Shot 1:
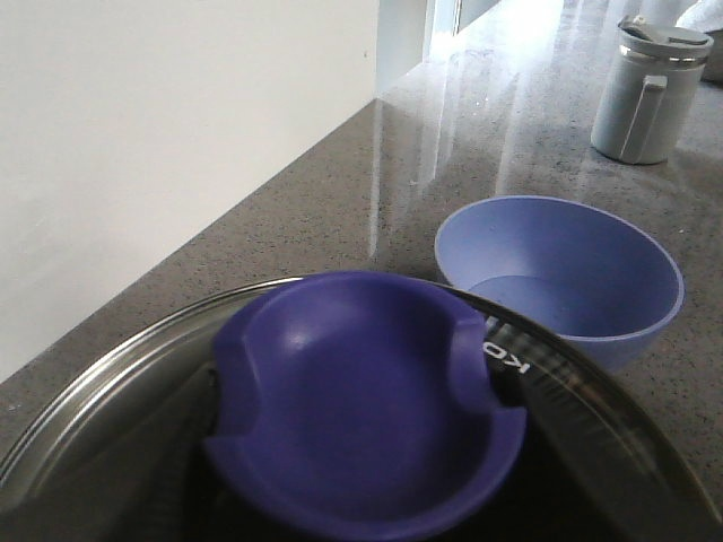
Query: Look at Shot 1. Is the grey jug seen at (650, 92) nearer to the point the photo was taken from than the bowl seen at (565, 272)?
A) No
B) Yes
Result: A
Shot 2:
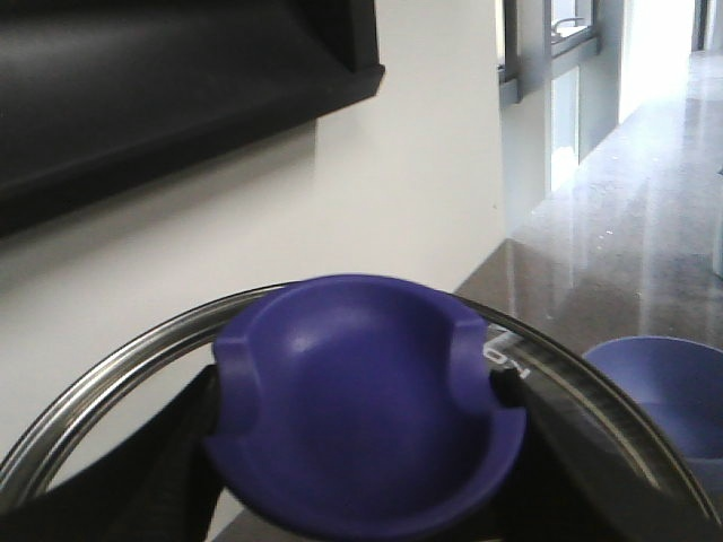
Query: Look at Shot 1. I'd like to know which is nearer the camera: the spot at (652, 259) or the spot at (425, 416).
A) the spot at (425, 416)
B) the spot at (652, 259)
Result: A
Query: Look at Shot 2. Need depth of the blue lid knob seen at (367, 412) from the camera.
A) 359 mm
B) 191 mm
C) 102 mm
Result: C
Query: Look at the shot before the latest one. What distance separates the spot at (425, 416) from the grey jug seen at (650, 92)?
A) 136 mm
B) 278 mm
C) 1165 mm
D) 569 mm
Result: D
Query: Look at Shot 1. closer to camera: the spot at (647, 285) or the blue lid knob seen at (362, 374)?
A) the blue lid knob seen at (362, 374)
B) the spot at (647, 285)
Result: A
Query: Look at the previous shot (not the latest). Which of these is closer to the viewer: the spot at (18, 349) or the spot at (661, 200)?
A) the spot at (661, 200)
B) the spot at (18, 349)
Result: B
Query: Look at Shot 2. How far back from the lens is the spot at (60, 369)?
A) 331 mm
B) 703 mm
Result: A
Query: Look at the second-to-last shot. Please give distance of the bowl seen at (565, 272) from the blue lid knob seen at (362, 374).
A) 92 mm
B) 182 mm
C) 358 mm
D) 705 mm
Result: C
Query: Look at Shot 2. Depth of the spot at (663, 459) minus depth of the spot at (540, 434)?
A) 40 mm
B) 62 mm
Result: B
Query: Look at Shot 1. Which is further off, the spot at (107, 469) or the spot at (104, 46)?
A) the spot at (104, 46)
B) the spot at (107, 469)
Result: A
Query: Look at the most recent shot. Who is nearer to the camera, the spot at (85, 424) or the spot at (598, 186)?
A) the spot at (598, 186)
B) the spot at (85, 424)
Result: B
